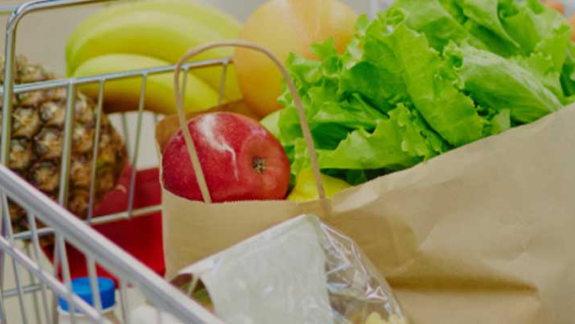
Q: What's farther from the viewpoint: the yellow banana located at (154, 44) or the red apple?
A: The yellow banana
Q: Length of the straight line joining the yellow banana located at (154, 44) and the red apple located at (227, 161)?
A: 375mm
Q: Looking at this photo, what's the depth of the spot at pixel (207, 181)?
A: 867mm
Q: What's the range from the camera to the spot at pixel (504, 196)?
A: 875mm
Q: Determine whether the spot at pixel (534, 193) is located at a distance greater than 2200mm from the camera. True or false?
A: False
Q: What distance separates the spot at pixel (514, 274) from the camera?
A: 884mm
